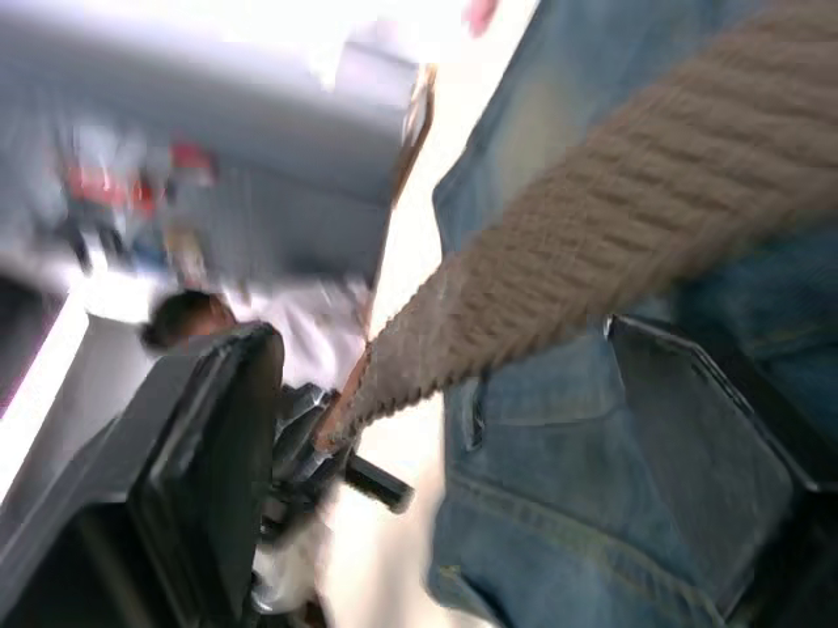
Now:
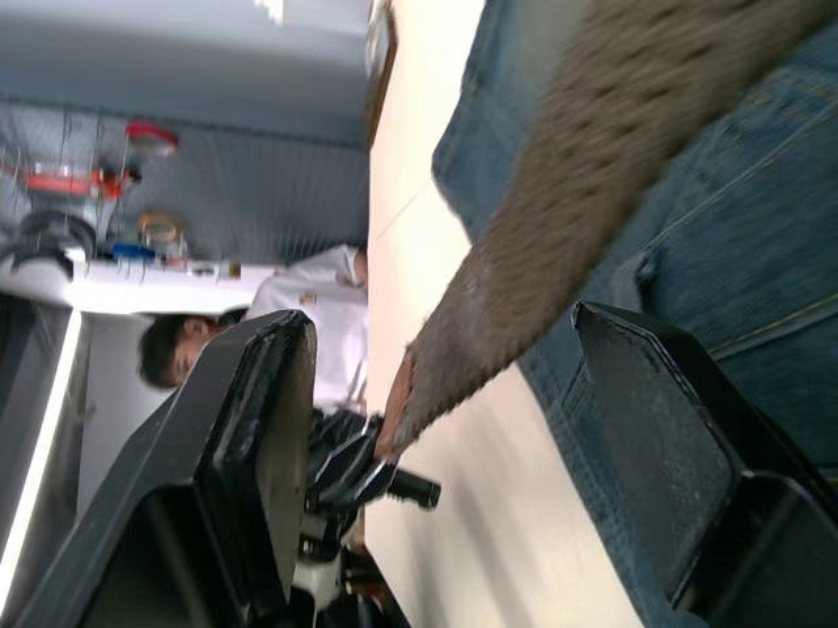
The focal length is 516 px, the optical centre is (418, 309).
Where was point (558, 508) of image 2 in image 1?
hidden
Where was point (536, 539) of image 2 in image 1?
hidden
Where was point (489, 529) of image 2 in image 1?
hidden
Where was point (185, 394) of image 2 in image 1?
on the gripper
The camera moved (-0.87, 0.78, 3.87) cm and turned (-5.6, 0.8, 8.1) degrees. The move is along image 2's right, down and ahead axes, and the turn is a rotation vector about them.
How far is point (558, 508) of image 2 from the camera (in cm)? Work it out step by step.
Match in image 1: hidden, so can't triangulate
Depth ≈ 25.3 cm
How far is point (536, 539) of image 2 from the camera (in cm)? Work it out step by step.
Match in image 1: hidden, so can't triangulate
Depth ≈ 27.2 cm
